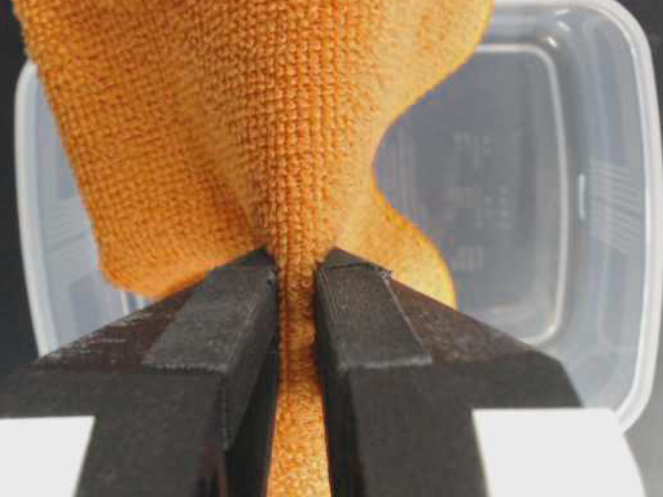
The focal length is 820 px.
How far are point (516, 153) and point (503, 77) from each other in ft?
0.10

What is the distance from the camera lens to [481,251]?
32.7cm

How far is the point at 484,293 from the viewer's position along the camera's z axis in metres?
0.33

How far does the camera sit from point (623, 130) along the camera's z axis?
27.7 cm

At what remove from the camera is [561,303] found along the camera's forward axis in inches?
12.94

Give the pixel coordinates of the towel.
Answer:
[238, 88]

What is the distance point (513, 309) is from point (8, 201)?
0.21 meters

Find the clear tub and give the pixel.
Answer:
(587, 190)

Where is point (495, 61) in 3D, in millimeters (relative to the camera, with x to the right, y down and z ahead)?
(63, -72, 315)

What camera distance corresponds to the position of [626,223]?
0.28m

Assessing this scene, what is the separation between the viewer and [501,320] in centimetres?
33.3

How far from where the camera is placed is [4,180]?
32.7 centimetres

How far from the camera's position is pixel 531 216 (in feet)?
1.06

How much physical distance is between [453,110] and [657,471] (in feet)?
0.58

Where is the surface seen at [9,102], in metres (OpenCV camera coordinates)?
(-0.127, -0.058, 0.321)

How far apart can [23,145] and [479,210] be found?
17.1 cm
